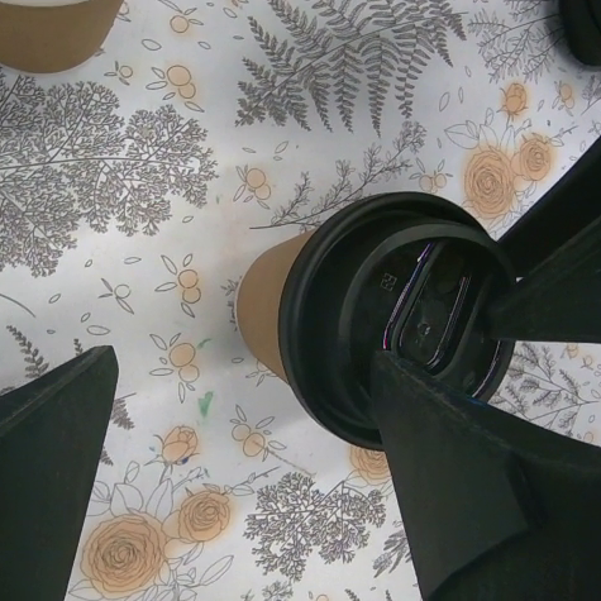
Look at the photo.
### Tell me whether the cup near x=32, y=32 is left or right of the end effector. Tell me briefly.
With the gripper as reference, the cup near x=32, y=32 sits to the left.

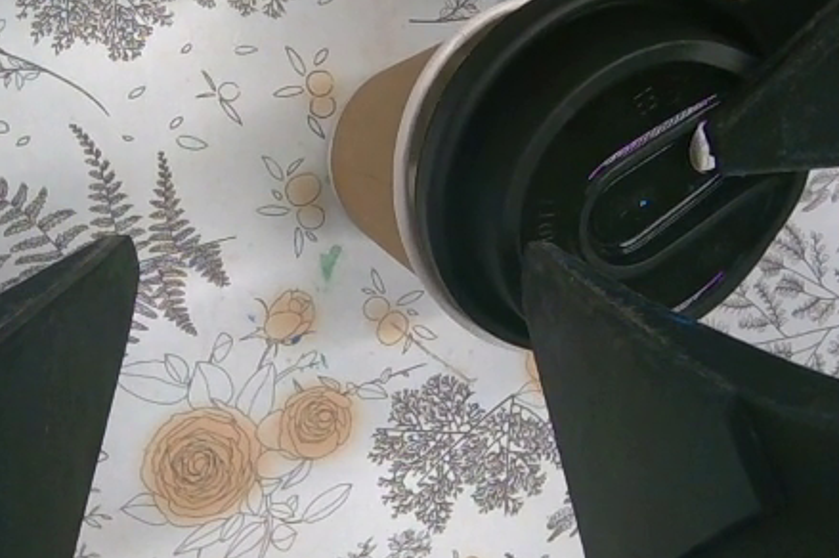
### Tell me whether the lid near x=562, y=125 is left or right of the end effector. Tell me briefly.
With the gripper as reference, the lid near x=562, y=125 sits to the right.

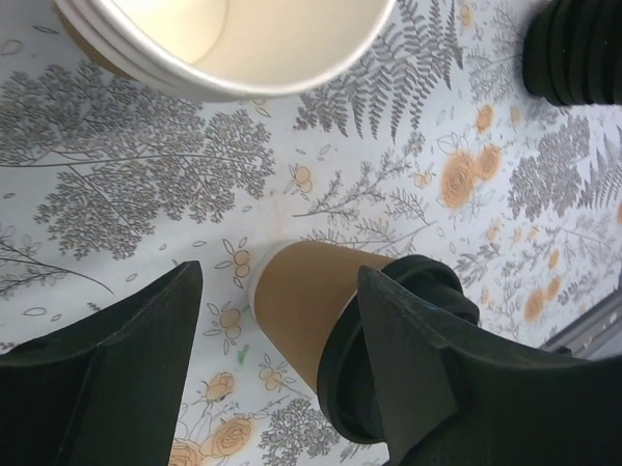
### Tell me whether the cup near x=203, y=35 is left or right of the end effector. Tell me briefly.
With the gripper as reference, the cup near x=203, y=35 sits to the left.

